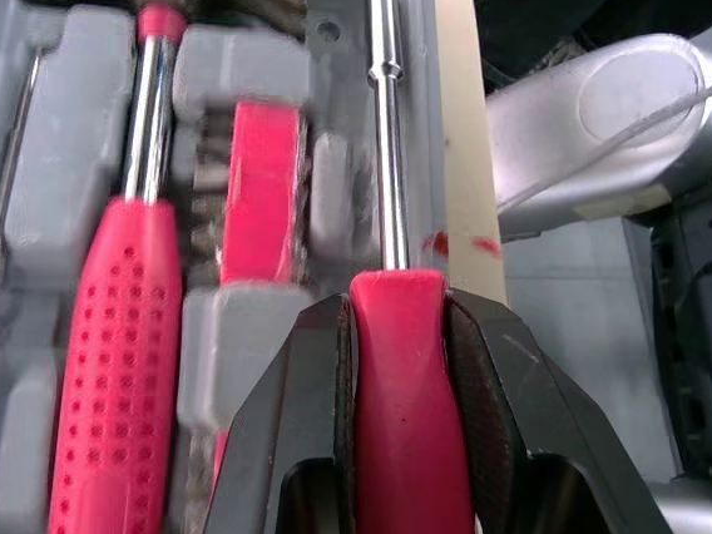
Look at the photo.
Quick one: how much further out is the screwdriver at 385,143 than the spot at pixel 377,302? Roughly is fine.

It's 32 mm deeper.

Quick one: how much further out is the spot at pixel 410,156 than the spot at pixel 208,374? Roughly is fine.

It's 25 mm deeper.

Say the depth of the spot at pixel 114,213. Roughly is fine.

106 mm, roughly.

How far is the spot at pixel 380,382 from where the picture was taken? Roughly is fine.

81 mm, roughly.

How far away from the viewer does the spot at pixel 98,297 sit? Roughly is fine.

The depth is 99 mm.

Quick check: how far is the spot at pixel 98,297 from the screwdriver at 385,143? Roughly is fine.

About 72 mm.

